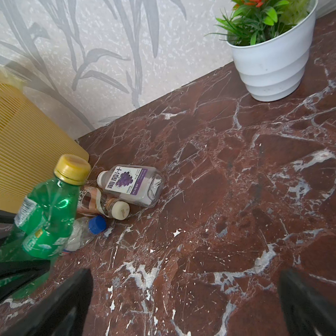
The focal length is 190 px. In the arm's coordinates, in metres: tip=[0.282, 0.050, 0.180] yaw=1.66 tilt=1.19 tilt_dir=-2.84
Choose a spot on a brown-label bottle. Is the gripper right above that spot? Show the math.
Brown-label bottle: at (95, 200)
Where the gripper would land: (250, 306)
Offset right in the picture ≈ -0.253 m
Offset up in the picture ≈ 0.170 m
Picture right, in the arm's axes = (cos(yaw), sin(yaw)) = (cos(1.66), sin(1.66)) = (-0.089, 0.996)
Picture up, in the arm's axes = (-sin(yaw), cos(yaw)) = (-0.996, -0.089)
Move = offset right × picture right + offset up × picture up = -0.253 × (-0.089, 0.996) + 0.170 × (-0.996, -0.089) = (-0.147, -0.267) m
Target = tip + move = (0.282, 0.050) + (-0.147, -0.267) = (0.135, -0.217) m
Length of the move = √((-0.147)² + (-0.267)²) = 0.305 m
Lined up (within 0.02 m)? 0.305 ≥ 0.02, so no
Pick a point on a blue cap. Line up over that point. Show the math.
Blue cap: at (98, 224)
Where the gripper would land: (250, 306)
Offset right in the picture ≈ -0.252 m
Offset up in the picture ≈ 0.130 m
Picture right, in the arm's axes = (cos(yaw), sin(yaw)) = (cos(1.66), sin(1.66)) = (-0.089, 0.996)
Picture up, in the arm's axes = (-sin(yaw), cos(yaw)) = (-0.996, -0.089)
Move = offset right × picture right + offset up × picture up = -0.252 × (-0.089, 0.996) + 0.130 × (-0.996, -0.089) = (-0.107, -0.263) m
Target = tip + move = (0.282, 0.050) + (-0.107, -0.263) = (0.175, -0.213) m
Length of the move = √((-0.107)² + (-0.263)²) = 0.284 m
Lined up before the move (within 0.02 m)? 0.284 ≥ 0.02, so no
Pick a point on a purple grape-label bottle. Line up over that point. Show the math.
Purple grape-label bottle: at (132, 183)
Where the gripper would land: (250, 306)
Offset right in the picture ≈ -0.167 m
Offset up in the picture ≈ 0.184 m
Picture right, in the arm's axes = (cos(yaw), sin(yaw)) = (cos(1.66), sin(1.66)) = (-0.089, 0.996)
Picture up, in the arm's axes = (-sin(yaw), cos(yaw)) = (-0.996, -0.089)
Move = offset right × picture right + offset up × picture up = -0.167 × (-0.089, 0.996) + 0.184 × (-0.996, -0.089) = (-0.168, -0.183) m
Target = tip + move = (0.282, 0.050) + (-0.168, -0.183) = (0.114, -0.133) m
Length of the move = √((-0.168)² + (-0.183)²) = 0.248 m
Lined up before the move (within 0.02 m)? 0.248 ≥ 0.02, so no
